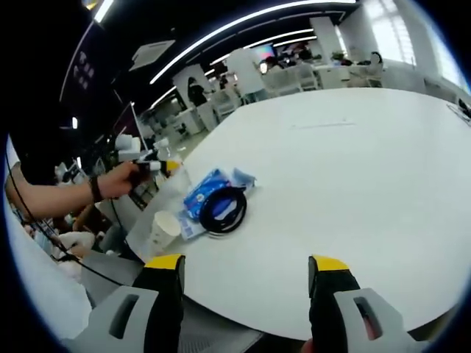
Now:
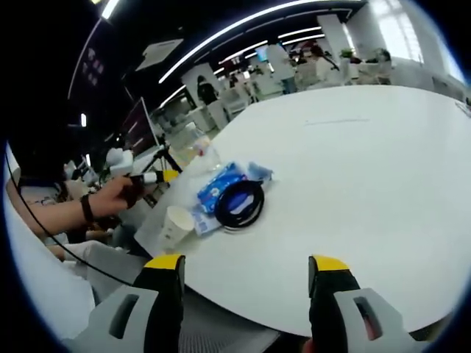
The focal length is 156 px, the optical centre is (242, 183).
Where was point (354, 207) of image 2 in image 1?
[335, 214]
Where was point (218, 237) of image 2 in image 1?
[203, 241]
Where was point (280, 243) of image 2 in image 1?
[261, 249]
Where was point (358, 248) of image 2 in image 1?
[337, 254]
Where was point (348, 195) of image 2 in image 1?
[330, 201]
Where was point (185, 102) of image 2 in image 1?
[176, 103]
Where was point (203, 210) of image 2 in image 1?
[189, 216]
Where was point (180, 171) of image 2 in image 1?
[168, 176]
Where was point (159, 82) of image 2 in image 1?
[150, 83]
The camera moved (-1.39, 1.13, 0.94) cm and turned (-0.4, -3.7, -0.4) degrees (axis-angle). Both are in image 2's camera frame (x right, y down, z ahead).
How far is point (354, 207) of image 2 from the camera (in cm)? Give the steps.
Match in image 1: (335, 214)
Lens distortion: too large to triangulate
Depth ≈ 21.3 cm
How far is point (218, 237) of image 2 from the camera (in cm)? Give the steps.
Match in image 1: (203, 241)
Lens distortion: too large to triangulate
Depth ≈ 30.3 cm
